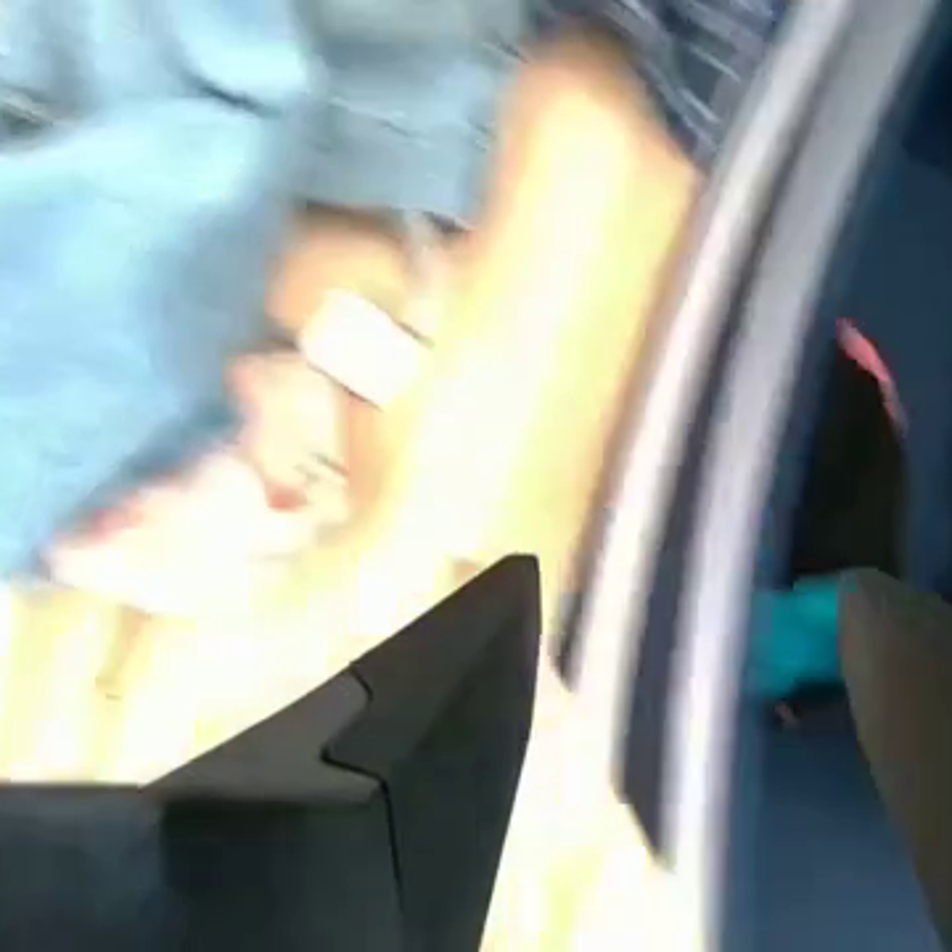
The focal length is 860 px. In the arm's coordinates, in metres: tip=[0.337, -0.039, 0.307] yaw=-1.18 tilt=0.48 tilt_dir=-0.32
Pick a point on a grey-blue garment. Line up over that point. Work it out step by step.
Grey-blue garment: pixel (30, 186)
Where the gripper would land: (415, 515)
Offset right in the image ~ -0.133 m
Offset up in the image ~ 0.112 m
Image right, in the arm's axes = (cos(yaw), sin(yaw)) = (cos(-1.18), sin(-1.18)) = (0.381, -0.925)
Image up, in the arm's axes = (-sin(yaw), cos(yaw)) = (0.925, 0.381)
Move = offset right * image right + offset up * image up = -0.133 * (0.381, -0.925) + 0.112 * (0.925, 0.381) = (0.053, 0.166) m
New position = tip + move = (0.337, -0.039) + (0.053, 0.166) = (0.390, 0.127) m
Length of the move = sqrt(0.053**2 + 0.166**2) = 0.174 m
Lined up already (within 0.02 m)? 0.174 >= 0.02, so no
